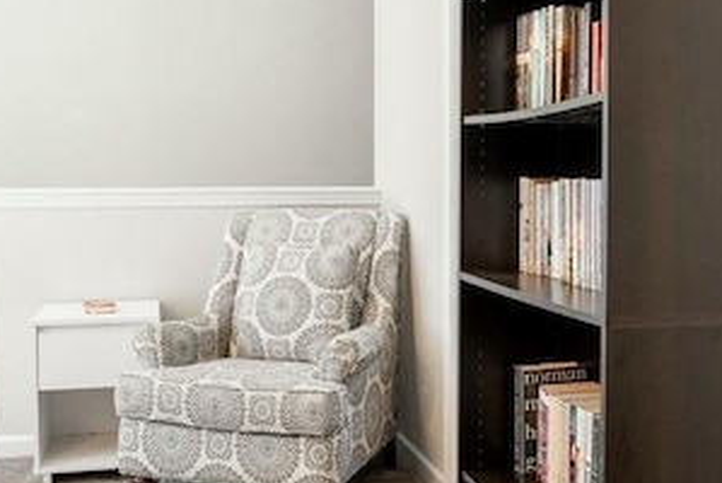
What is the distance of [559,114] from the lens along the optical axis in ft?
5.62

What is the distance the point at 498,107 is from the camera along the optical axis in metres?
2.01

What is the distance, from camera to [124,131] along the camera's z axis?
15.0ft

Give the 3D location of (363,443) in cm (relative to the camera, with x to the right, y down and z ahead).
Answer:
(1, 66, 298)

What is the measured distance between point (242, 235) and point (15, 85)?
1.76 m

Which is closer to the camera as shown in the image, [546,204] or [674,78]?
[674,78]

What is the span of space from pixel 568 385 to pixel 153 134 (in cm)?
319

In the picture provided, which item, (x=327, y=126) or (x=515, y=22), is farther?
(x=327, y=126)

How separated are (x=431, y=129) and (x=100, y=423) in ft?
5.75

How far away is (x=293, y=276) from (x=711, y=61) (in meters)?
2.04

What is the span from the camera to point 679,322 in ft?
4.70

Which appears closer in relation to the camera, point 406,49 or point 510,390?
point 510,390

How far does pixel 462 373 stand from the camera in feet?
6.57

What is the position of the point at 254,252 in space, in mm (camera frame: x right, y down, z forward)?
(-404, 39, 3380)

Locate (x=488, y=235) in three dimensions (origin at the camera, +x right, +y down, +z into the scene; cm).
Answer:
(29, -2, 201)

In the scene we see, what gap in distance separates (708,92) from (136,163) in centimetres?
361

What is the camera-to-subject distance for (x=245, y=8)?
4650 mm

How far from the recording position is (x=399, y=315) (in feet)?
11.1

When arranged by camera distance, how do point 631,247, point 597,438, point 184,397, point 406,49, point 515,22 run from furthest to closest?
point 406,49
point 184,397
point 515,22
point 597,438
point 631,247

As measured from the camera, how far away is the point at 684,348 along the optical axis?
1445mm

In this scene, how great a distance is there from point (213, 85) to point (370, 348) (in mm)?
2182

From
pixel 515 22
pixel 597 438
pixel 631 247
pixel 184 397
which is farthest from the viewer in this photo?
pixel 184 397

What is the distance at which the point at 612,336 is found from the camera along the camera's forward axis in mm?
1399
